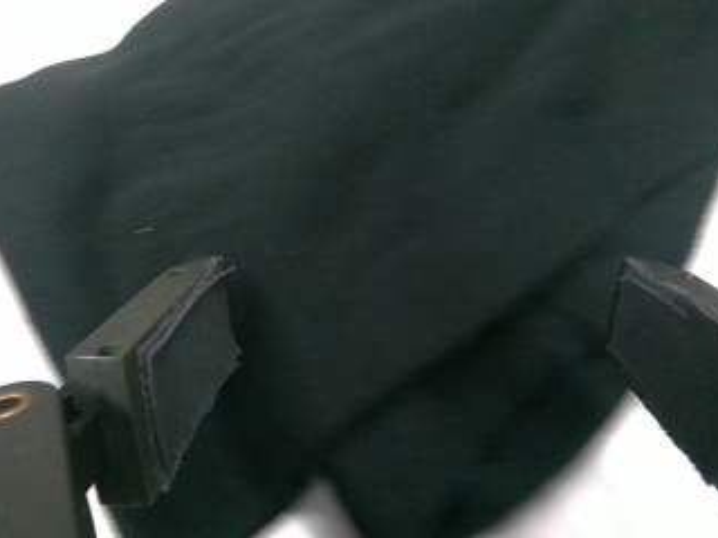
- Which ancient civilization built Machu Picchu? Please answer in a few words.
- The Inca civilization
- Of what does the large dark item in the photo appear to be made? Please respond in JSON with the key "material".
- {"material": "fabric"}
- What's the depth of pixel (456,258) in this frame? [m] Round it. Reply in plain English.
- Approximately 0.14 m.
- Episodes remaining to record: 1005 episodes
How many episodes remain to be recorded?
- There are 1005 episodes remaining to be recorded.
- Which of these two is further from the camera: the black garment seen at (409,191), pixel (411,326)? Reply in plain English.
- It's the black garment seen at (409,191).
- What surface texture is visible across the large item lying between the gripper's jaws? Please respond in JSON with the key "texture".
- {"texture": "soft folds and wrinkles"}
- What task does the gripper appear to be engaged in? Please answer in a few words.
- Handling or folding fabric
